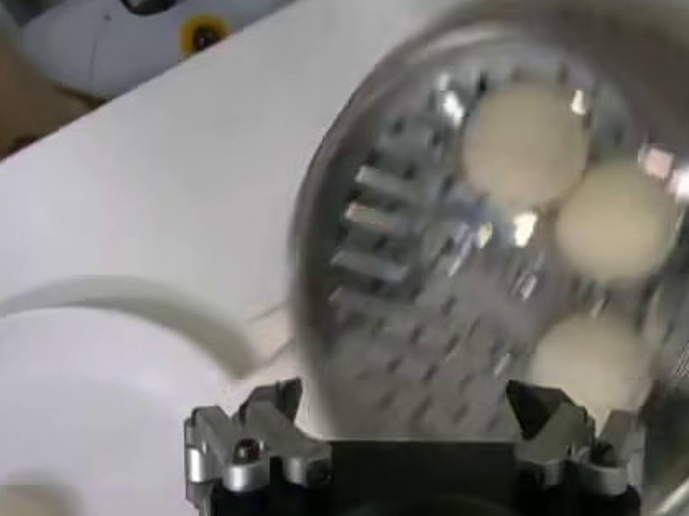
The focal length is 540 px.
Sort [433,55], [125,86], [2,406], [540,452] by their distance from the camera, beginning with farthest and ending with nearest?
[125,86], [2,406], [433,55], [540,452]

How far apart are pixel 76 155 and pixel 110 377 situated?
0.180 meters

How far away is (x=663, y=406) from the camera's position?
339 millimetres

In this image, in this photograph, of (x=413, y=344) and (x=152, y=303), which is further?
(x=152, y=303)

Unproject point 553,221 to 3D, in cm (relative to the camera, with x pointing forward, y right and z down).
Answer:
(34.3, 13.7, -2.4)

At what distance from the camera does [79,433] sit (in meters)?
0.454

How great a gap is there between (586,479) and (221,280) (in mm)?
365

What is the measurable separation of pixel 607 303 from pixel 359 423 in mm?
187

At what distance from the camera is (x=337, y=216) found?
12.80 inches

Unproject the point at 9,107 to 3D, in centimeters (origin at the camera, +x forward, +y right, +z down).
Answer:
(113.4, -67.7, -30.4)

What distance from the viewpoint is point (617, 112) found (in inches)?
13.42

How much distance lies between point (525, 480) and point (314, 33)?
41.1cm

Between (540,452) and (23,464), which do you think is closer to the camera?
(540,452)

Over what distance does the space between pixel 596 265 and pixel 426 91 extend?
15.0cm

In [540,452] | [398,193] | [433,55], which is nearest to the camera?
[540,452]

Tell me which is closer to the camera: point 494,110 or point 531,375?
point 494,110

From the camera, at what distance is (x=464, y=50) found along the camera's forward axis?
1.028 feet

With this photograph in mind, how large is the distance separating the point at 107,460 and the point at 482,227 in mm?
363

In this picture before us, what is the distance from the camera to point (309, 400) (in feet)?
0.897

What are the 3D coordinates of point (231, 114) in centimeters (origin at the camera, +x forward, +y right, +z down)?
(45.6, -9.3, -12.0)

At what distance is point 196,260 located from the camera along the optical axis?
460 millimetres

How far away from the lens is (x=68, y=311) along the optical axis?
0.424 metres

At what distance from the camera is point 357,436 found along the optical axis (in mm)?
291
